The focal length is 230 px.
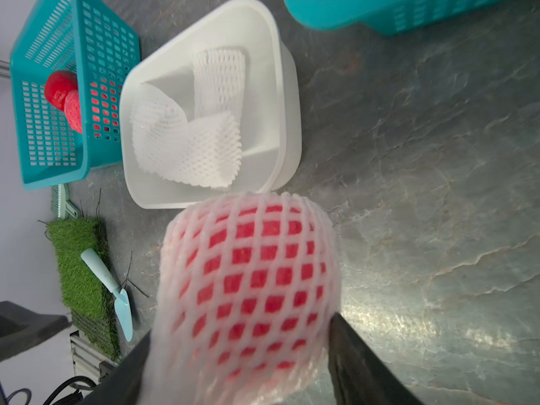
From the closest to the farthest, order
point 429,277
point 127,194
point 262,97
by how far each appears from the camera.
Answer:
point 429,277
point 262,97
point 127,194

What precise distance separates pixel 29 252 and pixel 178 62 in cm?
71.4

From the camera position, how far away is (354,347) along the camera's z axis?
76 millimetres

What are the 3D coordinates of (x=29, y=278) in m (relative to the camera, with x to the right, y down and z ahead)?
(-0.667, 0.196, 0.580)

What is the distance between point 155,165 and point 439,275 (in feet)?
0.917

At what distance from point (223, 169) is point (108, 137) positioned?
21.4cm

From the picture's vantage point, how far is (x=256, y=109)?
0.257 metres

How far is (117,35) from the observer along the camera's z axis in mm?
319

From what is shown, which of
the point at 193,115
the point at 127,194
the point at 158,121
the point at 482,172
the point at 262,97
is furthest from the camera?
the point at 127,194

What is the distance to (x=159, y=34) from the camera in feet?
1.087

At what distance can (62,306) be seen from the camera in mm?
636

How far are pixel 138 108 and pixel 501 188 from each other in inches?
13.02

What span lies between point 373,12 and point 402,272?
0.179 meters

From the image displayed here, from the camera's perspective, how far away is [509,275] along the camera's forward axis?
0.575ft

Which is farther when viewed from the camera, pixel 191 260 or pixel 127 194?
pixel 127 194

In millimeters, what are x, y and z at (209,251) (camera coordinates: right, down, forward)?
(-19, 14, 71)

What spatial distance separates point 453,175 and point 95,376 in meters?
0.807

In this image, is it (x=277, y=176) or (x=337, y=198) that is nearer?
(x=277, y=176)

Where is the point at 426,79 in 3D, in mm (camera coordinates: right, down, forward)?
(119, -88, 186)

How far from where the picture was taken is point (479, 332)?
7.31 inches

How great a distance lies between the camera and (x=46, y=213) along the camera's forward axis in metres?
0.616

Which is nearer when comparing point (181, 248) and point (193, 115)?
point (181, 248)

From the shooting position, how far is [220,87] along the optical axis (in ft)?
0.778
